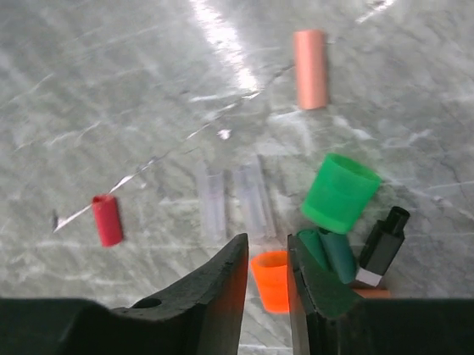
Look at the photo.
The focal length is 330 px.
From the tips of the fingers, how far forward along the approach axis is the red cap seen at x=104, y=203?
A) 4.0 centimeters B) 5.9 centimeters
-> A)
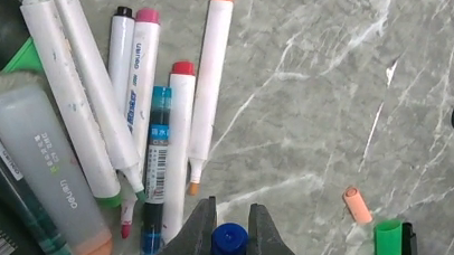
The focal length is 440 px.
From the tips of the fingers, how far forward along the approach axis is the red cap seen at x=147, y=15?
A) 10.5 centimeters B) 17.4 centimeters
-> A)
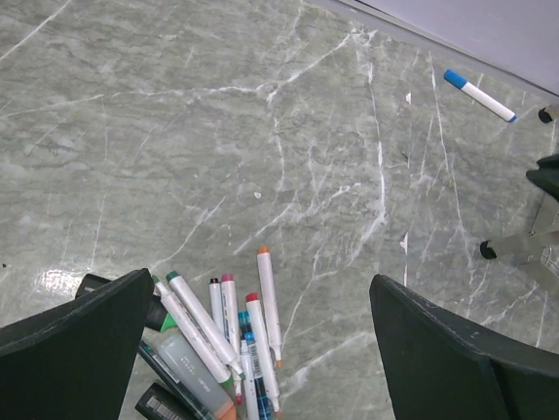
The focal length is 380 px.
From the tips of the fingers, how far forward along the approach axis is the white marker seen at x=264, y=263?
A) 27.3 centimeters B) 6.1 centimeters C) 13.0 centimeters
-> C)
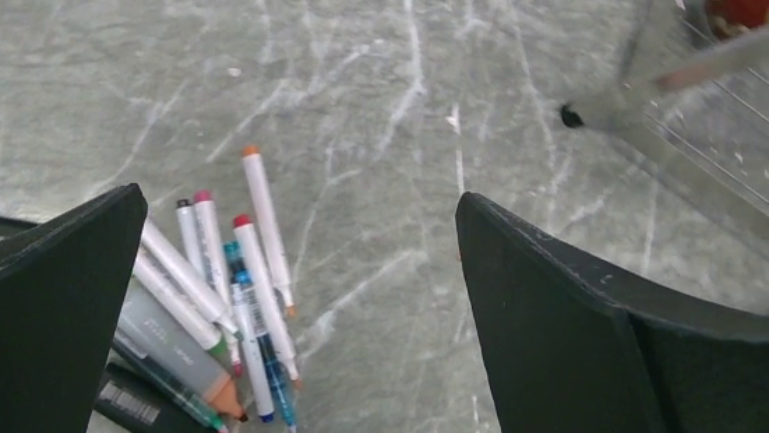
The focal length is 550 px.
From the tips of the fingers, how far forward along the approach axis is the white marker seen at x=253, y=162?
A) 13.3 centimeters B) 20.4 centimeters
-> A)
